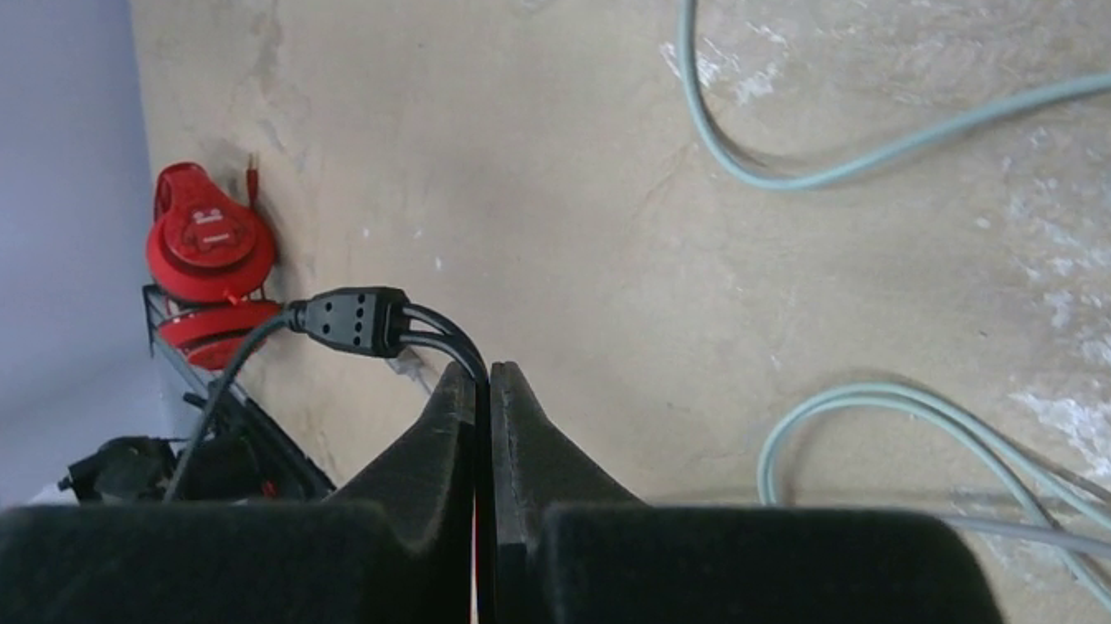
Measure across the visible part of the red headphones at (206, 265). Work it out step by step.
Physical size ≈ 8.3 cm
Edges: (150, 269), (273, 262)
Size in the image = √((273 - 150)² + (269 - 262)²) = 123 px
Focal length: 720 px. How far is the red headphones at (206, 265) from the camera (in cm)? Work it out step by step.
Distance = focal length · physical size / size in the image = 720 · 8.3 / 123 = 48.6 cm
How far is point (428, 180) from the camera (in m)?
0.378
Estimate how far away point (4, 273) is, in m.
0.727
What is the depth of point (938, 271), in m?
0.204
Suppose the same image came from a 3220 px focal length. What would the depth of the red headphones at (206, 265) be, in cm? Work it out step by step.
Distance = focal length · physical size / size in the image = 3220 · 8.3 / 123 = 217.3 cm
